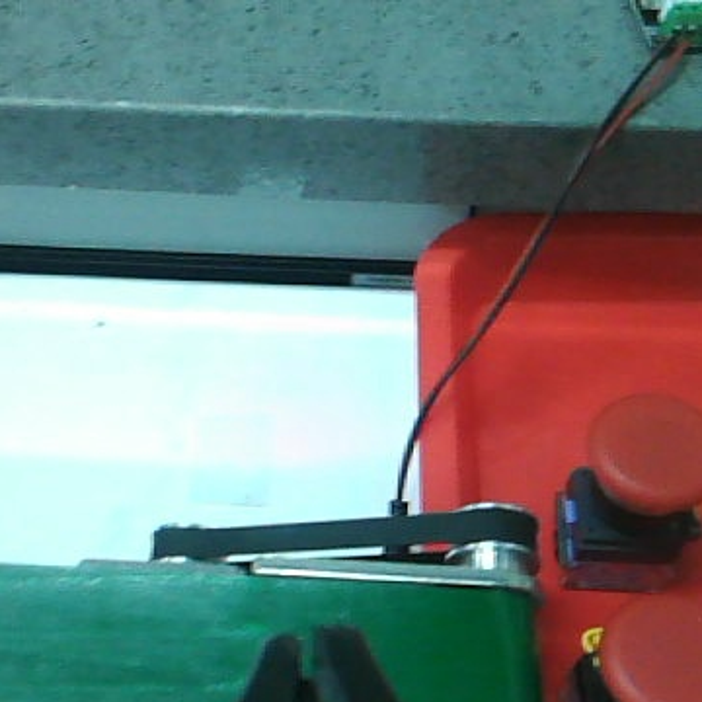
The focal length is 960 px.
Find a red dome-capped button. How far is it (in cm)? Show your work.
Location: (656, 449)
Endpoints: (656, 394), (656, 513)
Span in pixels = 513 − 394 = 119 px
Actual span ≈ 3.6 cm
Distance = focal length × actual span ÷ span in pixels = 960 × 3.6 ÷ 119 = 29.0 cm
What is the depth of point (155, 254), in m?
0.418
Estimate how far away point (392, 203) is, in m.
0.369
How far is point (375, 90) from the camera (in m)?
0.329
